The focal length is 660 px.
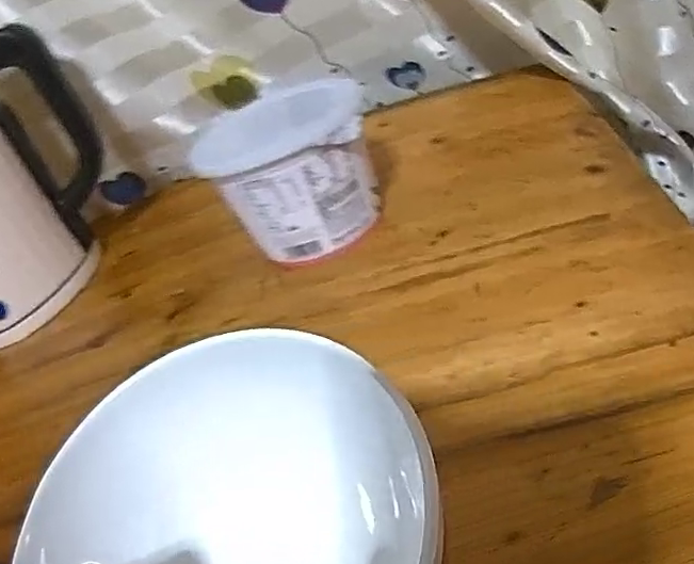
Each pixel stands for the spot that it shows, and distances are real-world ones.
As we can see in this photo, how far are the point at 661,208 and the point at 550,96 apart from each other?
0.647 feet

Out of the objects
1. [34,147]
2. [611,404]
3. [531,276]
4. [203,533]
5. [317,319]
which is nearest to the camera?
[203,533]

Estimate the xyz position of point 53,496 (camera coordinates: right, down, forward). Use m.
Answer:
(-0.080, 0.054, 0.157)

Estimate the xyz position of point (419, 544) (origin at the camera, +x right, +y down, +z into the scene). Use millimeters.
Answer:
(15, 52, 124)

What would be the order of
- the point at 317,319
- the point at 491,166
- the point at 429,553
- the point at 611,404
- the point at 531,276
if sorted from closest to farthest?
the point at 429,553, the point at 611,404, the point at 531,276, the point at 317,319, the point at 491,166

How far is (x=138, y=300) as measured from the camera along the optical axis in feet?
1.577

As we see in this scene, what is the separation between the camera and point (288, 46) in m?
0.618

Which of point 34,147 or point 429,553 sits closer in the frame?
point 429,553

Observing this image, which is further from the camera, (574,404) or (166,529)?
(574,404)

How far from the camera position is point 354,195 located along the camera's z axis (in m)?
0.410

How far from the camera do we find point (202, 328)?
415 millimetres

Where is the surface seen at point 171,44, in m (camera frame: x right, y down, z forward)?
(-0.170, -0.238, 0.598)

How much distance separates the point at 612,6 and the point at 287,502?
0.582m

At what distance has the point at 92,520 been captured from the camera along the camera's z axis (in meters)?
0.161

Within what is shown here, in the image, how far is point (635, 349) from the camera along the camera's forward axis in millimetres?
278

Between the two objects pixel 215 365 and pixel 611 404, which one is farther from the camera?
pixel 611 404

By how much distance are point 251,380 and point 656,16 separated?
1.860 ft

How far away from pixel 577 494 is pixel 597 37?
1.692 feet

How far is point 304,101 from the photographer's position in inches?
16.51

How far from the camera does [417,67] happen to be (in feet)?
2.092

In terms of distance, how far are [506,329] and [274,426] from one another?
0.181m

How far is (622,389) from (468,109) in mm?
341

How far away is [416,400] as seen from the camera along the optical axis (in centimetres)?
30.2
